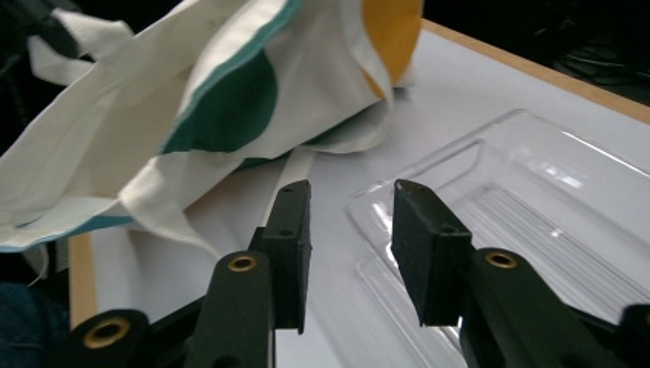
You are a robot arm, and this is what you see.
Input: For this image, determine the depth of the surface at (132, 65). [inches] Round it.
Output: About 9 in.
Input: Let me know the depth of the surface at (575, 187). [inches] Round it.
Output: It's roughly 11 in from the lens.
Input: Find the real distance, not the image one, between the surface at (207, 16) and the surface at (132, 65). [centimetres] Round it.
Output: Around 6 cm.
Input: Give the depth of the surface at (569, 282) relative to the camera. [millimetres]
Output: The surface at (569, 282) sits about 230 mm away.
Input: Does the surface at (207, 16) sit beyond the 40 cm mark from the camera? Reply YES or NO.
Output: NO
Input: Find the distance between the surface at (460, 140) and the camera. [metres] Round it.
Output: The surface at (460, 140) sits about 0.34 m away.
